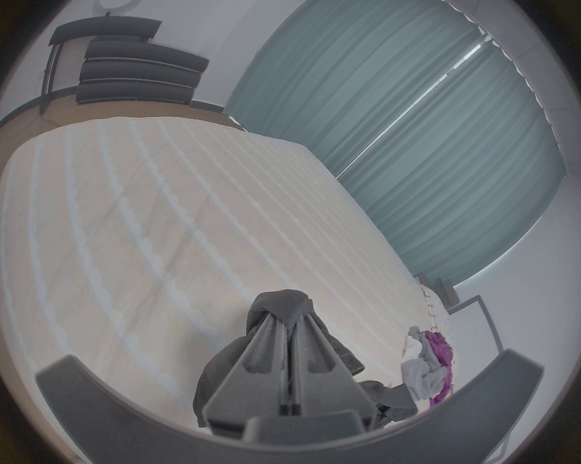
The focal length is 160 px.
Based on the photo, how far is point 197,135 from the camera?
0.362m

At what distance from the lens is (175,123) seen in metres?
0.329

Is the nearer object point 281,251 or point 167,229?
point 167,229

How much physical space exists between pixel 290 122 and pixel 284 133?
125 millimetres

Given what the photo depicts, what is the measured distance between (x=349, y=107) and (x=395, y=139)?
1.541 ft

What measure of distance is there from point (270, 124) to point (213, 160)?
145.4cm

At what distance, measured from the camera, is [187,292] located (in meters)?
0.169

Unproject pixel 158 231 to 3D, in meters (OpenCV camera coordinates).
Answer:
(-0.185, 0.000, 0.182)

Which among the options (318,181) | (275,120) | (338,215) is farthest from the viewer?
(275,120)

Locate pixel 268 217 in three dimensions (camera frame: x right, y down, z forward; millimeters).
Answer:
(-50, -32, 353)

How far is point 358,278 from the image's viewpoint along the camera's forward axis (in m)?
0.455

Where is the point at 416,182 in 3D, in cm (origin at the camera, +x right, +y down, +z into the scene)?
(105.3, -41.5, 106.5)

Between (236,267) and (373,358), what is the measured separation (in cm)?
38.5

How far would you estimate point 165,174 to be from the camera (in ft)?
0.771

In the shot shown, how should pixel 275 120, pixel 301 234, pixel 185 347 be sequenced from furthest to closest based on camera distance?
pixel 275 120 → pixel 301 234 → pixel 185 347

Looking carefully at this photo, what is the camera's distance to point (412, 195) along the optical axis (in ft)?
3.677

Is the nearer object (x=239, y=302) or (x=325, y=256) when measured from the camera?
(x=239, y=302)

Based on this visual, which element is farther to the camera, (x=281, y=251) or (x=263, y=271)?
(x=281, y=251)

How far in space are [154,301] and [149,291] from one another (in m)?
0.013

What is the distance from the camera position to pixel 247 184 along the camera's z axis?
1.234 feet

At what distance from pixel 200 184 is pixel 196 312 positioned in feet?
0.765

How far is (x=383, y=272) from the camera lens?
0.639 m

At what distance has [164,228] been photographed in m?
0.190
